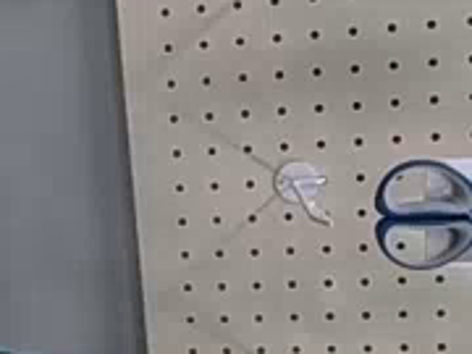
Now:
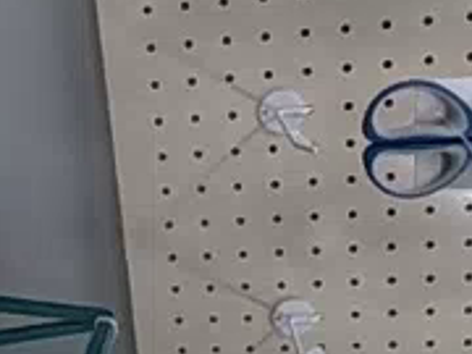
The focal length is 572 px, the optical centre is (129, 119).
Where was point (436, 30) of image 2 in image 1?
[442, 108]
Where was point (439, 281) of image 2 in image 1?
[450, 350]
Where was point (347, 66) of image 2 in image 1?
[358, 141]
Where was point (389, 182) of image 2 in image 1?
[399, 251]
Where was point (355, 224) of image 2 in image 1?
[367, 291]
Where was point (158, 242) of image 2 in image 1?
[177, 305]
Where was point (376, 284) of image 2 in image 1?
[389, 351]
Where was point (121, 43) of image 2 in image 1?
[146, 114]
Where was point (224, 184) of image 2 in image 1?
[241, 250]
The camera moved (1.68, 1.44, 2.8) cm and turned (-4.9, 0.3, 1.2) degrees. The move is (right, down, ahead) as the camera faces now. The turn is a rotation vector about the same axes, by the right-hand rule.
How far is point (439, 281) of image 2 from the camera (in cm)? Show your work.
Match in image 1: (450, 350)
Lens distortion: small
Without the rotation = (450, 350) rotated by (4.9, -0.3, -1.2) degrees = (441, 288)
Shift in y = 288 - 281 = 7 px, too small to triangulate
Depth by eye ~ 44.9 cm
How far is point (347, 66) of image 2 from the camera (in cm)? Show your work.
Match in image 1: (358, 141)
Lens distortion: small
Without the rotation = (358, 141) rotated by (4.9, -0.3, -1.2) degrees = (355, 87)
Shift in y = 87 - 66 = 21 px
Pixels from centre = 87 - 119 = -32 px
Depth = (focal length * move down - pixels from centre * move ahead) / shift = (572 * 1.44 - (-32) * 2.8) / 21 = (823.68 - (-89.6)) / 21 = 913.28 / 21 = 43.5 cm
